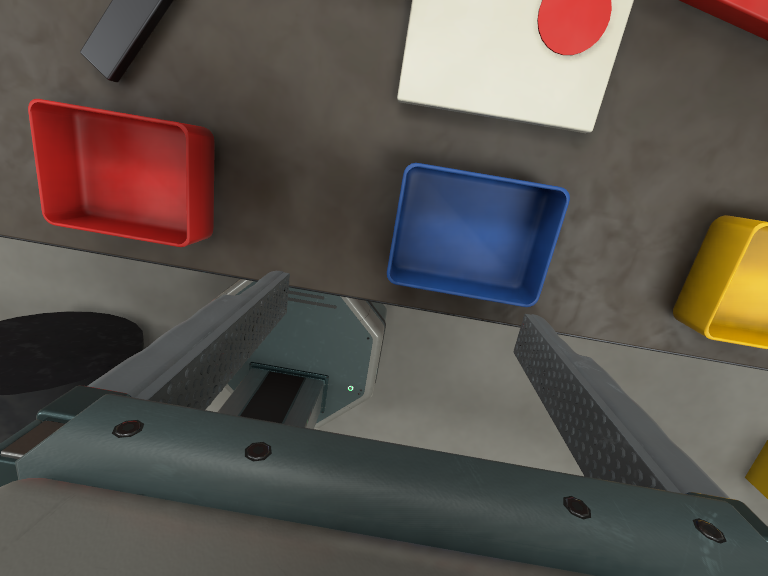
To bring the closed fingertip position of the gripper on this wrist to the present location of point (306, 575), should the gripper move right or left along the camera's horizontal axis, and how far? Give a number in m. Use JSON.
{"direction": "left", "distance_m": 0.021}

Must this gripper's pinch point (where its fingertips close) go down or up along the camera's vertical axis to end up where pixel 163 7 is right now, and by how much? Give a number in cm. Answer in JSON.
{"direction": "up", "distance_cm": 23.8}

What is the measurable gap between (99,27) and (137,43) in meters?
0.03

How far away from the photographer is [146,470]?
61 mm

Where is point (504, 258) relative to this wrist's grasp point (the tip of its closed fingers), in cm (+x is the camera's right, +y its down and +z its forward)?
(10.1, -4.1, 14.0)

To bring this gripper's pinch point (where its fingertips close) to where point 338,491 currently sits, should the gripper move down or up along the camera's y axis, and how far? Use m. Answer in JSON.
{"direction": "down", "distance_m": 0.020}

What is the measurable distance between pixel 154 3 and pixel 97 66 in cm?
7.2

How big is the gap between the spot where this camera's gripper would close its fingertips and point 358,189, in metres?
0.17

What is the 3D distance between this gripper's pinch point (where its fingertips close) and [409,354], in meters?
1.26

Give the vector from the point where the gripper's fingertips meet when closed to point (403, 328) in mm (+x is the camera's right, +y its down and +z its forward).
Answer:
(63, 138, 1198)

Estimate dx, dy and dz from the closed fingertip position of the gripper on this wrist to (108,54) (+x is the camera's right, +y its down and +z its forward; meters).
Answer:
(-0.237, -0.206, 0.100)

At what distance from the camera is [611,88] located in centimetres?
30.1

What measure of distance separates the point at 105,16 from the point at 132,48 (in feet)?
0.09

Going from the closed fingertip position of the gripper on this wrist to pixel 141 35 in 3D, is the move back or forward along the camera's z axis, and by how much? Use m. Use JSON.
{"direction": "forward", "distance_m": 0.097}

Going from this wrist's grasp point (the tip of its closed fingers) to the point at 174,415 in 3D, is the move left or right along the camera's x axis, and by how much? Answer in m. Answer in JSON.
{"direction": "left", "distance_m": 0.052}

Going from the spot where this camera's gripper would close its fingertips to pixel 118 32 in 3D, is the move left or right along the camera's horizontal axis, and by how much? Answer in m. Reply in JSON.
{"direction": "left", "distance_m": 0.225}

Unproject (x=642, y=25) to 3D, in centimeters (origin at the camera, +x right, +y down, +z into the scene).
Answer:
(19.8, -20.1, 28.7)

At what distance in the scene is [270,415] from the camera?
38.88 inches

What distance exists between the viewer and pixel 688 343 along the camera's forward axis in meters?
0.36

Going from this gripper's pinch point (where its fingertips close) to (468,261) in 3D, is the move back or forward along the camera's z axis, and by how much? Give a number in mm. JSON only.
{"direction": "forward", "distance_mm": 143}
